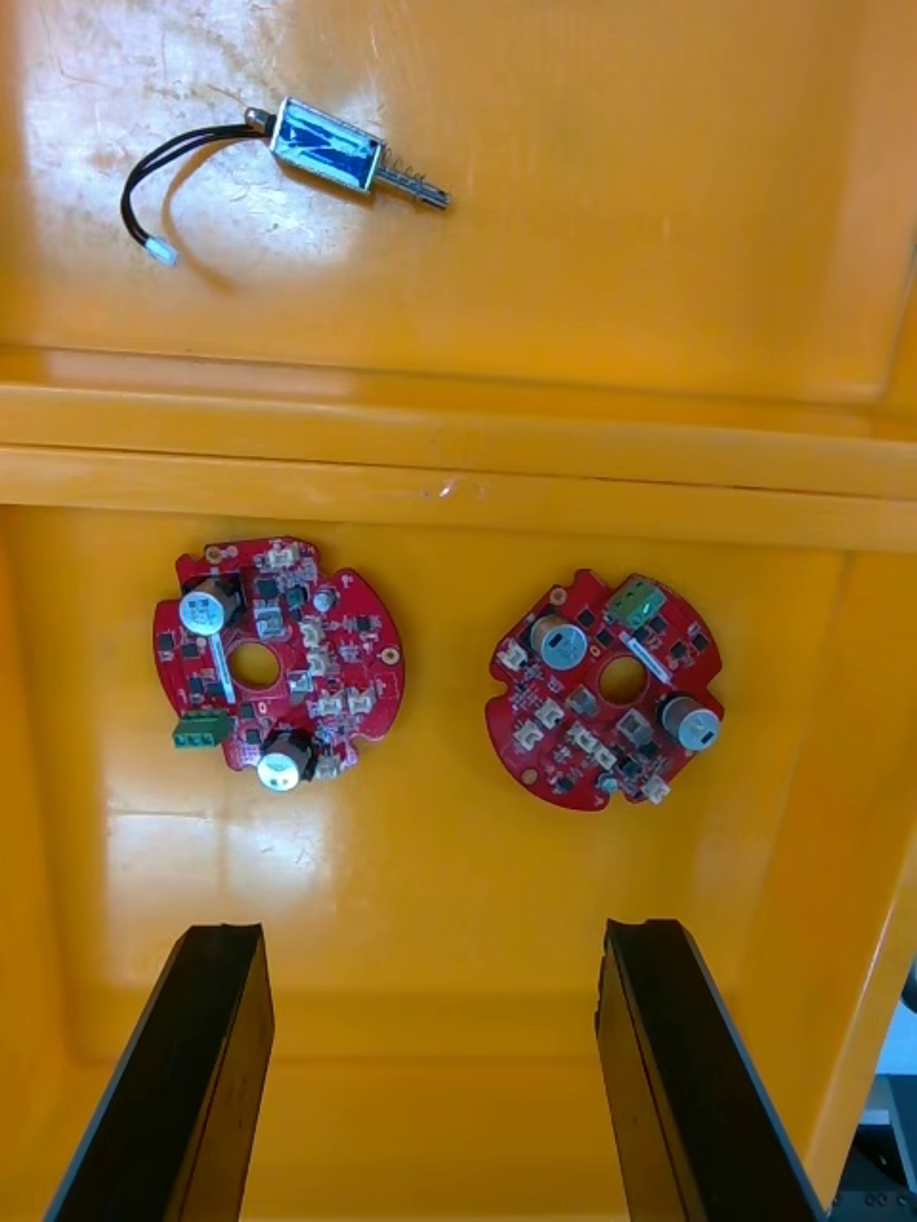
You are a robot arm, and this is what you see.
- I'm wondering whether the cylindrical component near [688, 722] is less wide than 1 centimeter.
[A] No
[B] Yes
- A
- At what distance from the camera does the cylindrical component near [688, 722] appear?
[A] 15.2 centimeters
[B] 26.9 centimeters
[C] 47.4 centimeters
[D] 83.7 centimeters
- B
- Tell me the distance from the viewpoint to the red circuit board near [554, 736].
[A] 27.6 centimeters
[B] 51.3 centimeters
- A
